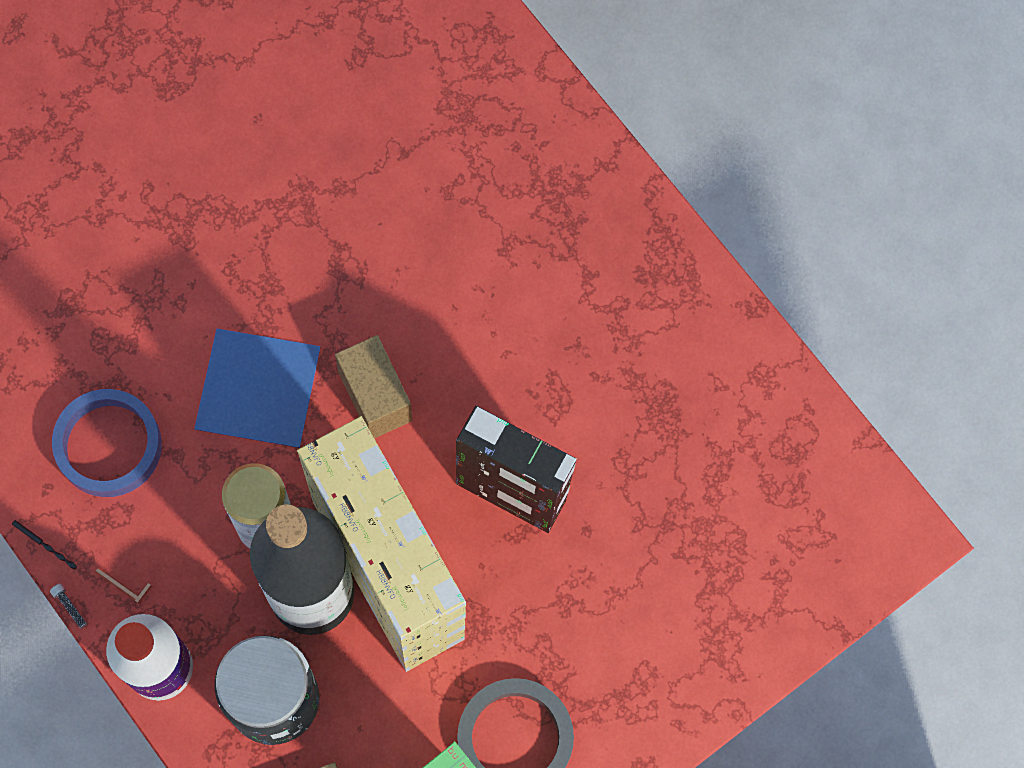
camera depth of the bolt at (67, 604) ... 1.8 meters
the box at (385, 543) camera range ... 1.6 meters
Euclidean distance the spot at pixel (70, 476) to the can at (252, 497) ... 0.2 meters
the can at (252, 497) observed depth ... 1.7 meters
distance from the bolt at (67, 604) to the box at (385, 543) ... 0.3 meters
the spot at pixel (15, 96)–the spot at pixel (945, 142) distance ... 1.4 meters
farther one between the spot at pixel (306, 11) and the spot at pixel (945, 142) ... The spot at pixel (945, 142)
camera range to the spot at pixel (474, 363) ... 1.9 meters
